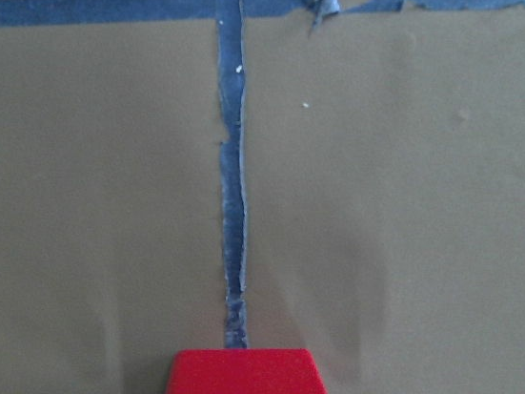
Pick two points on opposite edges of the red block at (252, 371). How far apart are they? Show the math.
Physical span ≈ 4.9 cm
Edges: (171, 371), (317, 371)
Span in the image = 317 − 171 = 146 px
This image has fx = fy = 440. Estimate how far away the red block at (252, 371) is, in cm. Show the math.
Depth = focal length × physical span ÷ span in the image = 440 × 4.9 ÷ 146 = 14.8 cm
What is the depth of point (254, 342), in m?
0.164
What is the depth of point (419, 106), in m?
0.158
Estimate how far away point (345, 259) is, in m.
0.162
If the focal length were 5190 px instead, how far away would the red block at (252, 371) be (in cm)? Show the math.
Depth = focal length × physical span ÷ span in the image = 5190 × 4.9 ÷ 146 = 174.2 cm
